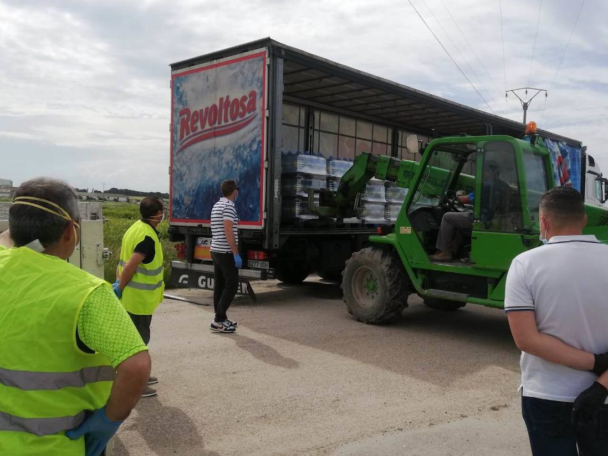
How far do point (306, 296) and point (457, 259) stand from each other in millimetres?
3651

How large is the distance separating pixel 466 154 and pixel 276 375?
3.77m

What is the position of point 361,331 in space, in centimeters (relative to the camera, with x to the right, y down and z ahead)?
(73, 132, 727)

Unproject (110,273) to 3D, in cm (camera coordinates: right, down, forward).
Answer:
(-360, 86, 1074)

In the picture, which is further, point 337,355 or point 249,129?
point 249,129

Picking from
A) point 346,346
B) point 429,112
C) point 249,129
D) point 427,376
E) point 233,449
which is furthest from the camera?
point 429,112

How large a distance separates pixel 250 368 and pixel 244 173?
3.76 meters

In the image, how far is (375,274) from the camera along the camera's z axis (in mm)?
7641

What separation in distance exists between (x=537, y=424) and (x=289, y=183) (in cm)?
715

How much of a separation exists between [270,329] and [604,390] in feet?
17.8

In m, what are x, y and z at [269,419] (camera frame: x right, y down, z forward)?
(-0.26, 1.44, 4.30)

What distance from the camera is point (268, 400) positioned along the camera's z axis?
4676mm

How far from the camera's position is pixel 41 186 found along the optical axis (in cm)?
181

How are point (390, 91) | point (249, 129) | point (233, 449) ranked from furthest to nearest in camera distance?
point (390, 91)
point (249, 129)
point (233, 449)

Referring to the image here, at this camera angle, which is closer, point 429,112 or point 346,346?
point 346,346

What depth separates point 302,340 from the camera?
22.1ft

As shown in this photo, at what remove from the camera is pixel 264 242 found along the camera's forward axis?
27.7 feet

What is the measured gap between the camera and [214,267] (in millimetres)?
7224

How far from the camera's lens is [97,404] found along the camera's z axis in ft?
5.90

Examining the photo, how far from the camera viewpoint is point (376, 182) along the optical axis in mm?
10275

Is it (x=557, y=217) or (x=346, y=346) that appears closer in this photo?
(x=557, y=217)

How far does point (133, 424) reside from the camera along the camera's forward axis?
4.19 metres

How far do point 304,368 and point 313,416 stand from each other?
122 centimetres
